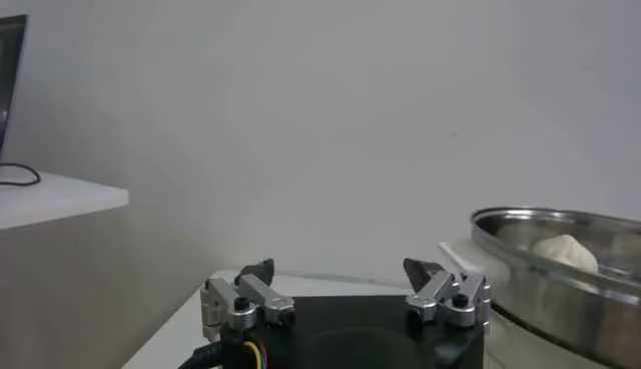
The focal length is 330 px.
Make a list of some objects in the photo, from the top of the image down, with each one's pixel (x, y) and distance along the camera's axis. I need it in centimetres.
white shelf: [56, 197], 42.7 cm
stainless steel pot: [597, 317], 26.0 cm

